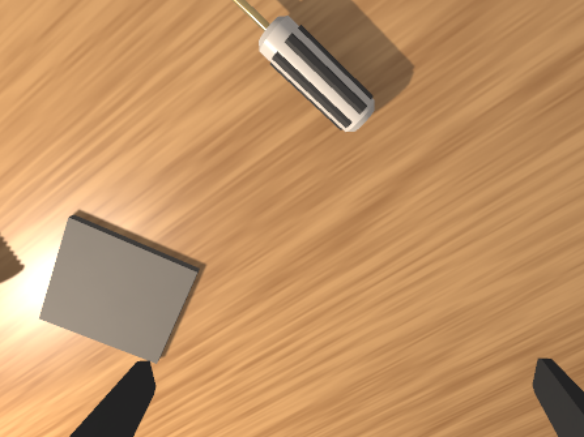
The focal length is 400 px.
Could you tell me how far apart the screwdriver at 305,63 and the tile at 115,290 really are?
about 184 mm
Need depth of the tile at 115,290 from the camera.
about 264 mm
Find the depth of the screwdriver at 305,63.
about 185 mm
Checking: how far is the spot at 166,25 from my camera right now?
about 206 mm
